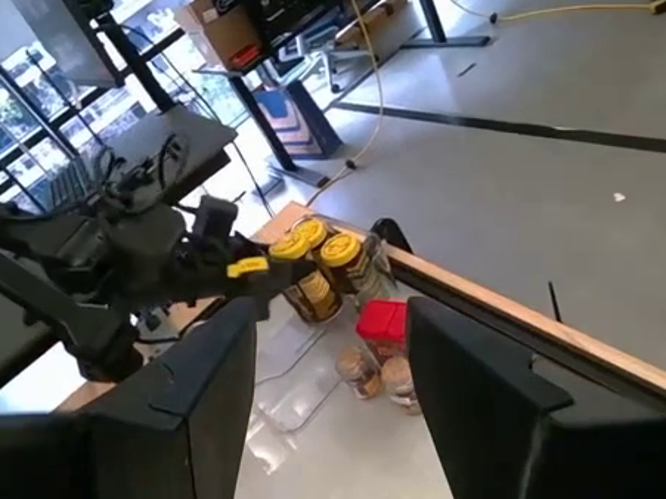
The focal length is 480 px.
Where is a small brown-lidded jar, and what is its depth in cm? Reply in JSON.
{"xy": [356, 366], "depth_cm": 52.3}
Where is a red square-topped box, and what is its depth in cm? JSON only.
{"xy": [381, 324], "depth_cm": 50.7}
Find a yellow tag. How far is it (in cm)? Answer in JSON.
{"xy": [247, 265], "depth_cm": 47.2}
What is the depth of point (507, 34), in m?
2.950
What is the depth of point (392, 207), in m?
2.248
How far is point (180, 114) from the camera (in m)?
1.314
